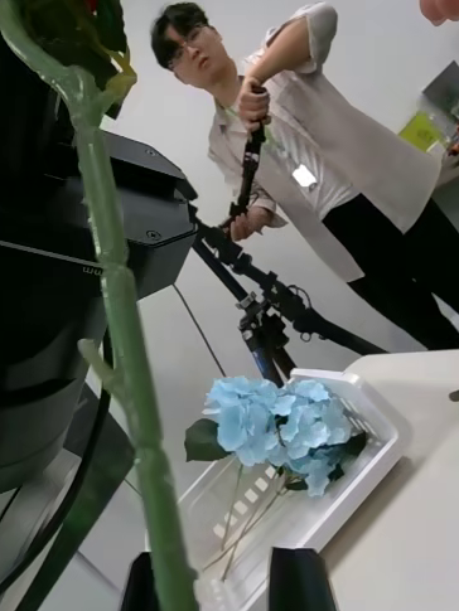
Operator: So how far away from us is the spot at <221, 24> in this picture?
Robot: about 237.6 cm
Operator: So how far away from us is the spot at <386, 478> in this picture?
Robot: about 61.1 cm
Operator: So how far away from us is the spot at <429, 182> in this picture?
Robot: about 144.9 cm
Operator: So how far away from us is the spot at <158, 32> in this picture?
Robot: about 134.0 cm
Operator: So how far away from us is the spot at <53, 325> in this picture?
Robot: about 14.8 cm
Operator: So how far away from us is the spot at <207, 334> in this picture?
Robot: about 230.1 cm
